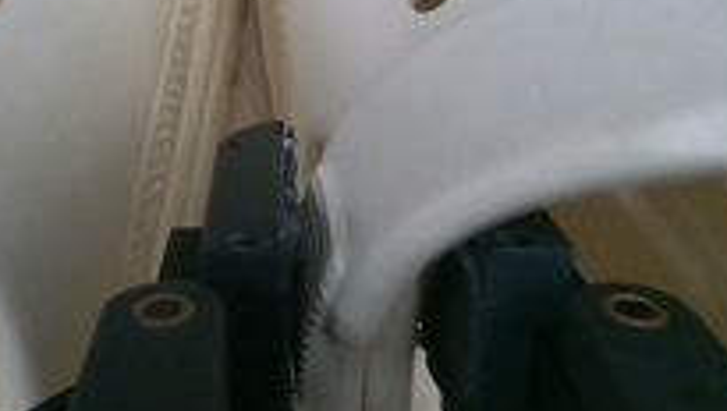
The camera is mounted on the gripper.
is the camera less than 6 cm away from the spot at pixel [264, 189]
No.
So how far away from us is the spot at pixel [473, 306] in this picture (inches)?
3.0 in.
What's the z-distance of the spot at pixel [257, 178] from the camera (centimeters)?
8.6 cm.
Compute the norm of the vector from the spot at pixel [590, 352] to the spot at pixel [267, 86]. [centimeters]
12.1 cm.
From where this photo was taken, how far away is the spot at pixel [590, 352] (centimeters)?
7.0 cm.
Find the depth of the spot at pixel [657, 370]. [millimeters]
66 mm.
